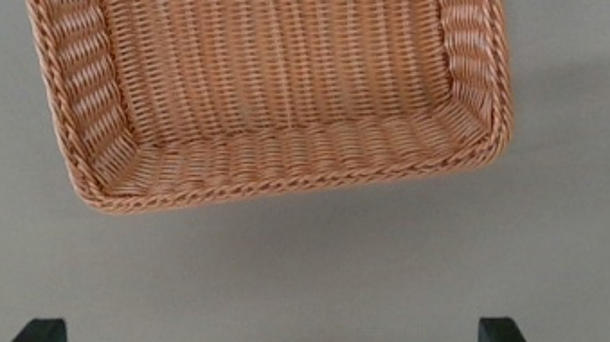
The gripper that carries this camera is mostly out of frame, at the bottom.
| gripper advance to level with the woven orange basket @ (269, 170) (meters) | 0.388 |
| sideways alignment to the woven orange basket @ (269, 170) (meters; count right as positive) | -0.030 |
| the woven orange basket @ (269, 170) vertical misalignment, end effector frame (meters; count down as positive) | 0.051 |
